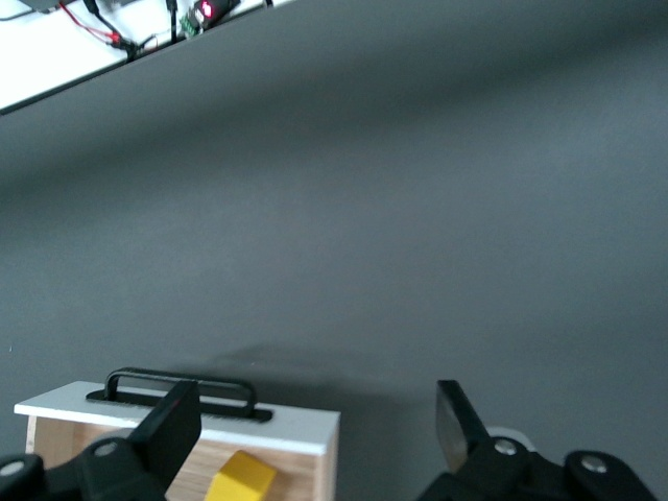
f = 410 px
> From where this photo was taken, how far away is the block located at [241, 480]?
approx. 0.392 m
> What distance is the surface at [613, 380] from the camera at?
approx. 0.481 m
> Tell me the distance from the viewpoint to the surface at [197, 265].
approx. 0.555 m
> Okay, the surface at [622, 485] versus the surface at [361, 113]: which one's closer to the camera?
the surface at [622, 485]
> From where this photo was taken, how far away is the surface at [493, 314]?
approx. 0.498 m
